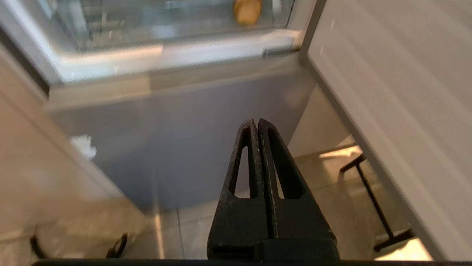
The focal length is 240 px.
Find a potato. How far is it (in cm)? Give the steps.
Pixel: (247, 11)
Edge pixels: (233, 13), (260, 13)
Size in pixels = 260 - 233 = 27 px
Physical size: about 5.9 cm
Distance from the camera = focal length * physical size / size in pixels = 240 * 5.9 / 27 = 52.4 cm
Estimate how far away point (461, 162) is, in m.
0.278
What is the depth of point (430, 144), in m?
0.308
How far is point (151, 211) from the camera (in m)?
1.065
